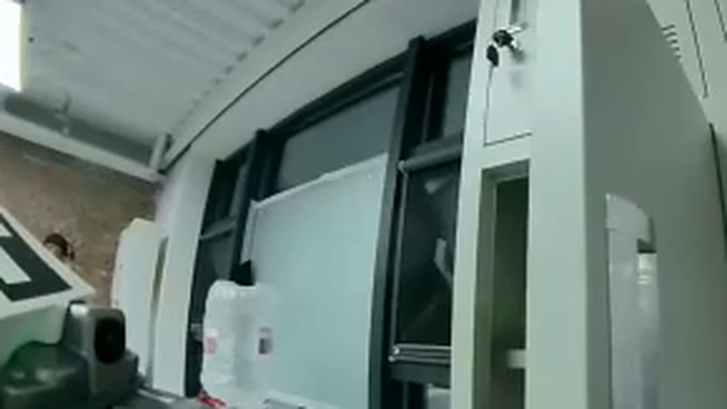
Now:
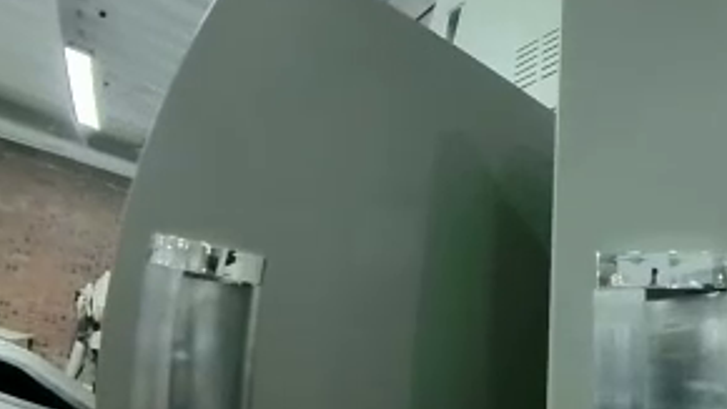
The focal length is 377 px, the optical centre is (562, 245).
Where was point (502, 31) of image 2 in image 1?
hidden
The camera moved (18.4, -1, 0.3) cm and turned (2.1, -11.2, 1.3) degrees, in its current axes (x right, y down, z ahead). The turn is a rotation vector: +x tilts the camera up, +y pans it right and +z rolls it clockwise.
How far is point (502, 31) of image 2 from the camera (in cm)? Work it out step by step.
In image 1: hidden, so can't triangulate
Estimated depth ~ 41.2 cm
